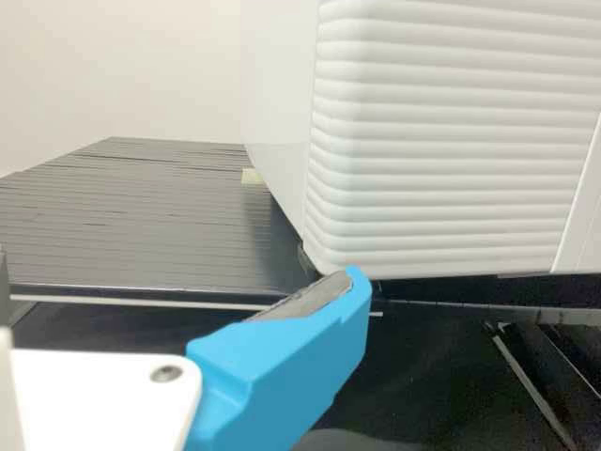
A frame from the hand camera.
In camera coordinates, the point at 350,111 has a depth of 17.2 cm.
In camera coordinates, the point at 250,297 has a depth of 27.3 cm.
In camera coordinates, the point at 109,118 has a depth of 88.5 cm.
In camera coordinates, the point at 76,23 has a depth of 82.4 cm.
